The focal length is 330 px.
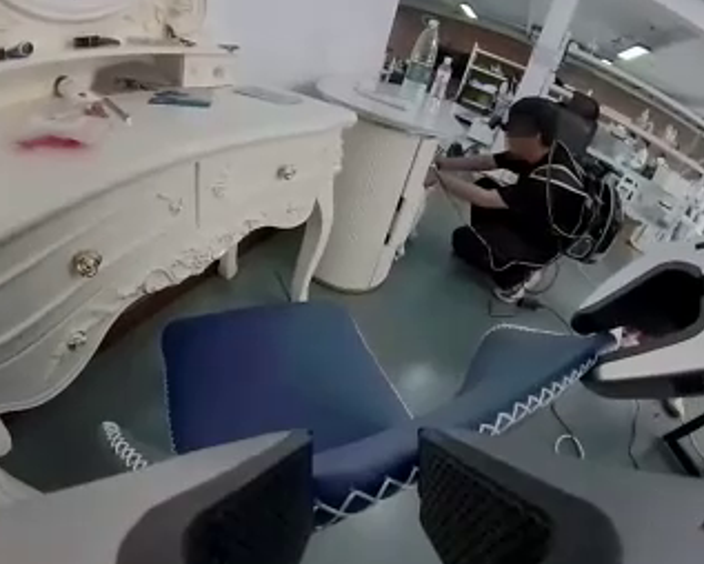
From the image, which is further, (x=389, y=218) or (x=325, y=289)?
(x=325, y=289)

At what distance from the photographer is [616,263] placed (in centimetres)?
247.8

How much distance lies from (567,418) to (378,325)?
2.861 ft

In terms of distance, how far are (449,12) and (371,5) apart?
476.9cm

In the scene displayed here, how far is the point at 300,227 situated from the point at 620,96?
3802 millimetres

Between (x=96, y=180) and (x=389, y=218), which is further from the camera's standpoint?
(x=389, y=218)

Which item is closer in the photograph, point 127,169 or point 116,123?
point 127,169

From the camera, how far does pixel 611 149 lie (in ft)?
9.027

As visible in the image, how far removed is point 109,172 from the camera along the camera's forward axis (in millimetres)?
314

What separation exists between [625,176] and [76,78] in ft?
13.362

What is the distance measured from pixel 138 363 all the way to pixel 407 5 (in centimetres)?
619.6

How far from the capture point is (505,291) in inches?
65.28

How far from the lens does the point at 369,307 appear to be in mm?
1399

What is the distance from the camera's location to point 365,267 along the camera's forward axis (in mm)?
1356

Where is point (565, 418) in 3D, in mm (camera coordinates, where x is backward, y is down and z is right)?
(-1161, 560, 856)

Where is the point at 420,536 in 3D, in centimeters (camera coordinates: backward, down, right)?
(-74.9, 66.9, 17.5)

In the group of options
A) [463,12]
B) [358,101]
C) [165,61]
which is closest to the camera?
[165,61]

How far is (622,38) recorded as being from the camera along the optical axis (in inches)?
126.64

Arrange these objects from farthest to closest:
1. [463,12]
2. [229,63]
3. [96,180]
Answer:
[463,12]
[229,63]
[96,180]

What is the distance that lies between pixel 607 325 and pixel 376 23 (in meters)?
1.873

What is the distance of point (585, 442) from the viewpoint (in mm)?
1084

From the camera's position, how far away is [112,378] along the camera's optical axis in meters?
0.859

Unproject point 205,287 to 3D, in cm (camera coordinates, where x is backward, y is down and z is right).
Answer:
(-123.3, 2.3, -56.3)
